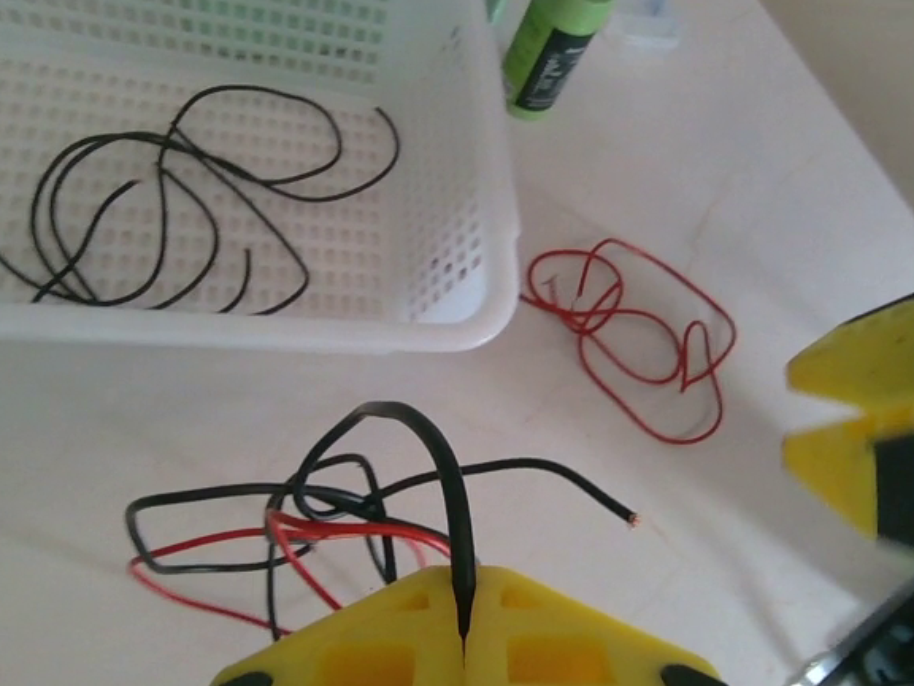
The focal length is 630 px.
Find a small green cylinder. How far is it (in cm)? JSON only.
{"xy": [562, 21], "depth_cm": 40.2}
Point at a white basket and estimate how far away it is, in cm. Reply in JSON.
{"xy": [411, 259], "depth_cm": 37.9}
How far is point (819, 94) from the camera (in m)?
0.611
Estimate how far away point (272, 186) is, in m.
0.383
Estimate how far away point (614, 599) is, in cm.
36.6
